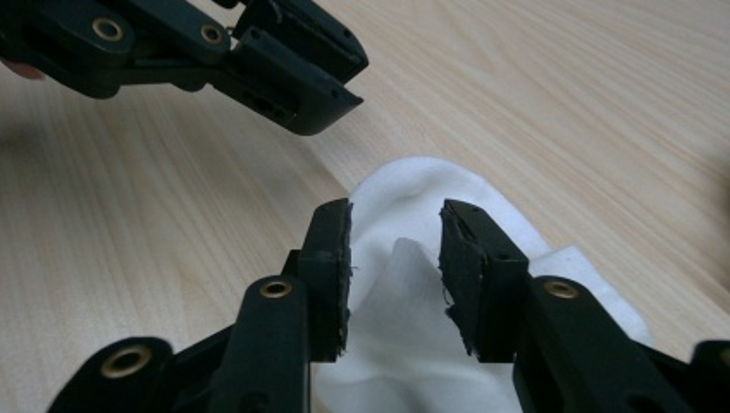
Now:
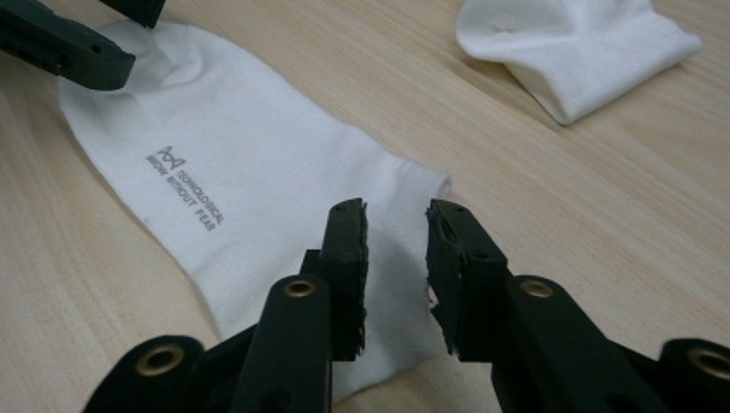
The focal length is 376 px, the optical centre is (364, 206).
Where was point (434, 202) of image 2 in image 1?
on the gripper
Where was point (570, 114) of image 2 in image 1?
out of view
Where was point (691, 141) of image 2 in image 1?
out of view
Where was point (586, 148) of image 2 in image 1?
out of view
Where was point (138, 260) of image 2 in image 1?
out of view
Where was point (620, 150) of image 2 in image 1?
out of view
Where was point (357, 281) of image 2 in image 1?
on the gripper
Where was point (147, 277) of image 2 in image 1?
out of view
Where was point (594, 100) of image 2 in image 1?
out of view
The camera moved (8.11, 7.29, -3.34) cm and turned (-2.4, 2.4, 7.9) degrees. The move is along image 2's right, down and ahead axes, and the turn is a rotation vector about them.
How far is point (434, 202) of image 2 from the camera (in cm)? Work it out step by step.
In image 1: it moves with the camera, so can't triangulate
Estimated depth ≈ 9.4 cm
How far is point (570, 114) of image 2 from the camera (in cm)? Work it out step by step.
In image 1: out of view, so can't triangulate
Estimated depth ≈ 15.1 cm
